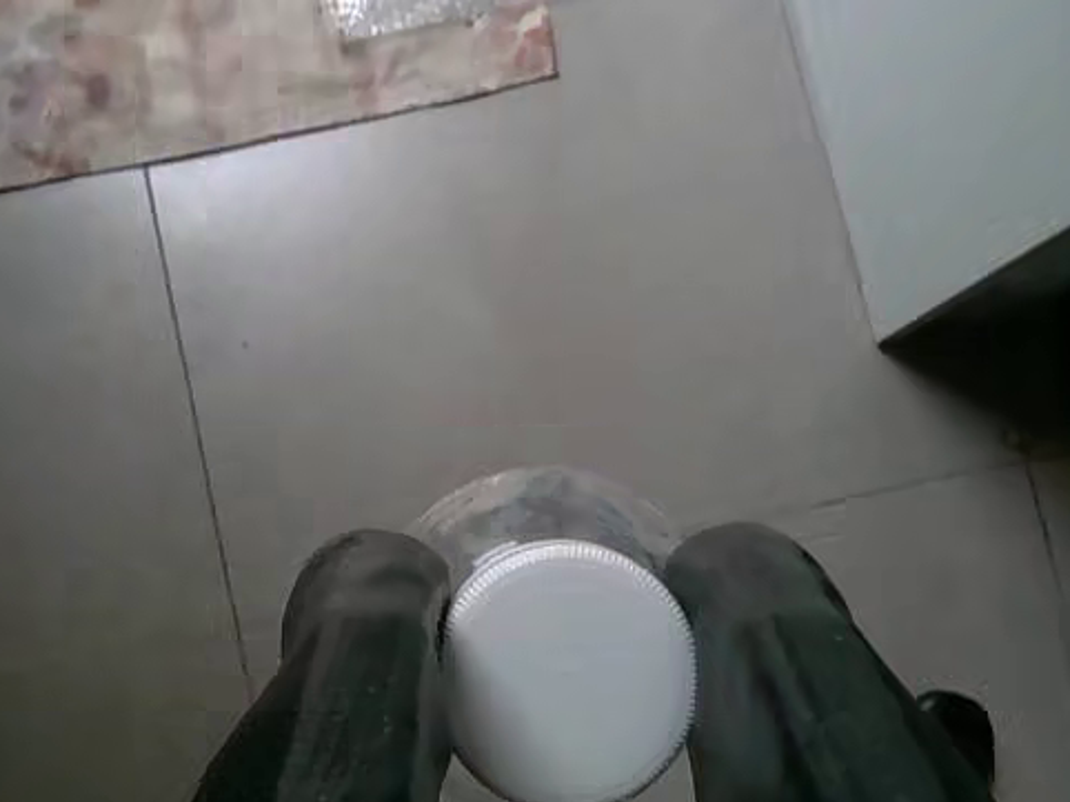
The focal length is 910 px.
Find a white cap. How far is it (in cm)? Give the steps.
Location: (567, 638)
Edge pixels: (454, 683), (694, 674)
Size in the image = √((694 − 454)² + (683 − 674)²) = 240 px
Real size ≈ 2.4 cm
Depth = focal length × real size / size in the image = 910 × 2.4 / 240 = 9.1 cm
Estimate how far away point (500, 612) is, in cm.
9.1
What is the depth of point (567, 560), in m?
0.091
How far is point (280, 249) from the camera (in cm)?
67.0
